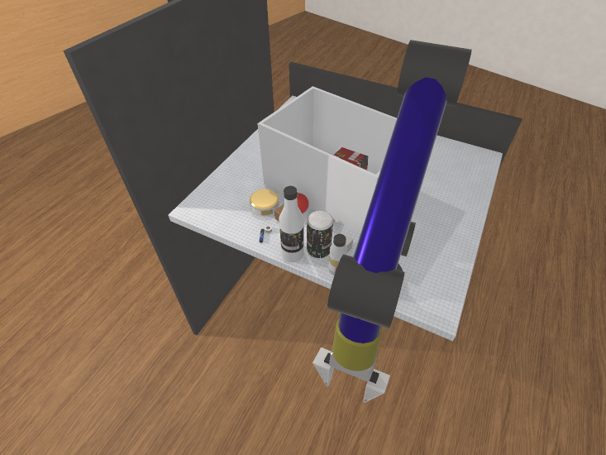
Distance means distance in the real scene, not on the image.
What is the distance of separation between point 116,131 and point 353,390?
4.348ft

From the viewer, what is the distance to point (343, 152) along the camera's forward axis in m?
1.182

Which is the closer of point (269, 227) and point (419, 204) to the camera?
point (269, 227)

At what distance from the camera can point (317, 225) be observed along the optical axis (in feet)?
3.100

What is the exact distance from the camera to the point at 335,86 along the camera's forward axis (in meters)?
1.465

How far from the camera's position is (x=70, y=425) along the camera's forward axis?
155.6 centimetres

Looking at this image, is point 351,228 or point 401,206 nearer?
point 401,206

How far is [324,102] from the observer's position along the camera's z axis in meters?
1.203

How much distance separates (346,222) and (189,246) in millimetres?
693

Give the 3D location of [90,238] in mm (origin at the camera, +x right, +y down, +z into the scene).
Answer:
(-1193, 62, 2196)

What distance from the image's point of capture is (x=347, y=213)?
106.3 centimetres

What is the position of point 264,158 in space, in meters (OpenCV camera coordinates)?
(-0.115, -0.206, 1.148)

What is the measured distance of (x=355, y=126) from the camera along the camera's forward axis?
3.886 feet

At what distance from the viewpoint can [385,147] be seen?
1.162 meters

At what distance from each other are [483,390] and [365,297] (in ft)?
4.800

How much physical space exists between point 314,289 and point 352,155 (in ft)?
3.167

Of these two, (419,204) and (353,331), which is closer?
(353,331)

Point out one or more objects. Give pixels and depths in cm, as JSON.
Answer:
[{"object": "can", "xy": [319, 233], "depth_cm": 95.0}, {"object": "bottle", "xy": [291, 227], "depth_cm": 91.8}]
